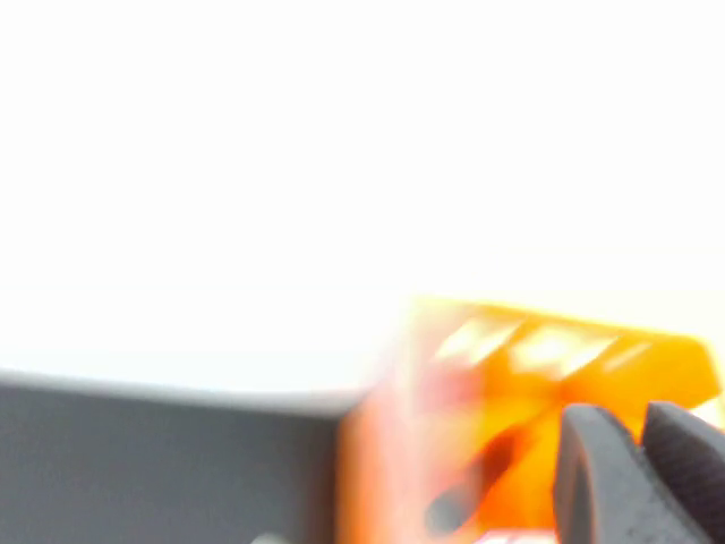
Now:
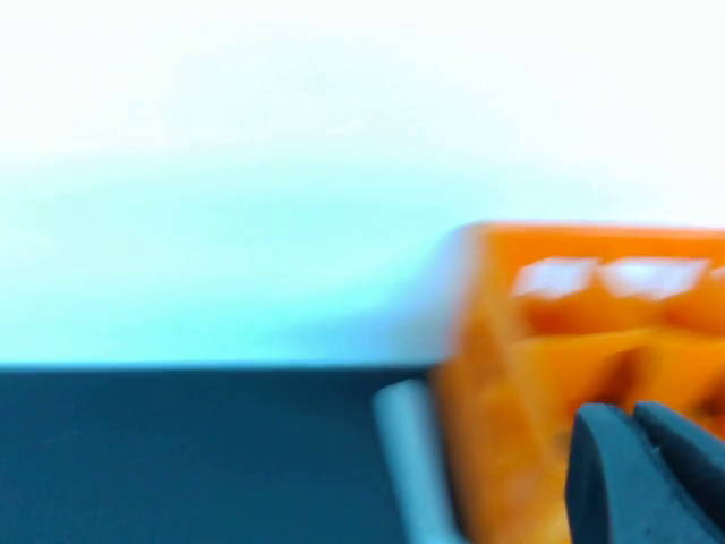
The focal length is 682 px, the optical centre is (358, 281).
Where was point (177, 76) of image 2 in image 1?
[133, 128]
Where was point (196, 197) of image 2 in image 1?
[136, 232]
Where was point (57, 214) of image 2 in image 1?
out of view
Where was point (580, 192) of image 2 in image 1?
[488, 271]
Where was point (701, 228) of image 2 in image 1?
[589, 314]
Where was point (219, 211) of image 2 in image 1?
[156, 246]
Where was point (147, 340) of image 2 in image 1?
[69, 352]
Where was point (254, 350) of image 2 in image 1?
[173, 373]
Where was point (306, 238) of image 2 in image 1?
[237, 280]
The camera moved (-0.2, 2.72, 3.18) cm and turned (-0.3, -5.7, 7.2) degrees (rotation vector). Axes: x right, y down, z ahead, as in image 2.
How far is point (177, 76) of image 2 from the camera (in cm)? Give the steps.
Same point in image 1: (133, 128)
Lens distortion: small
With the camera's turn undone = (133, 128) rotated by (0.3, 5.7, -7.2) degrees = (189, 153)
Shift in y = 153 - 76 = 77 px
Pixels from centre = 153 - 281 = -128 px
Depth = (focal length * move down - pixels from centre * move ahead) / shift = (682 * 2.72 - (-128) * 3.18) / 77 = (1855.04 - (-407.04)) / 77 = 2262.08 / 77 = 29.4 cm
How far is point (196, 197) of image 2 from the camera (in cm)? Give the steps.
Same point in image 1: (136, 232)
Lens distortion: small
With the camera's turn undone = (136, 232) rotated by (0.3, 5.7, -7.2) degrees = (204, 253)
Shift in y = 253 - 197 = 56 px
Pixels from centre = 253 - 281 = -28 px
Depth = (focal length * move down - pixels from centre * move ahead) / shift = (682 * 2.72 - (-28) * 3.18) / 56 = (1855.04 - (-89.04)) / 56 = 1944.08 / 56 = 34.7 cm
